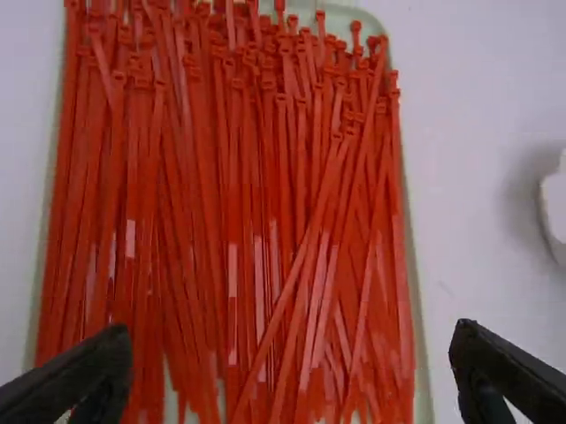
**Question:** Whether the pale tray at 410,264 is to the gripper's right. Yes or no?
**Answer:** Yes

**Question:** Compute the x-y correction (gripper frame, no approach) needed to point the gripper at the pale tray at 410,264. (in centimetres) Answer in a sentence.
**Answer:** Move the gripper 9.8 cm right and 8.8 cm down.

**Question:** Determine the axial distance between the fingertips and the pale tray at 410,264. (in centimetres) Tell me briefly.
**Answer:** Roughly 16.6 cm.

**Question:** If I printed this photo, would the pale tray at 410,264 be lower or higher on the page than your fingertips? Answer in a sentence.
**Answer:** In the photo, the pale tray at 410,264 appears higher than the fingertips.

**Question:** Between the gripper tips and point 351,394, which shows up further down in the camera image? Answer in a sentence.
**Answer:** In the camera image, point 351,394 appears further down.

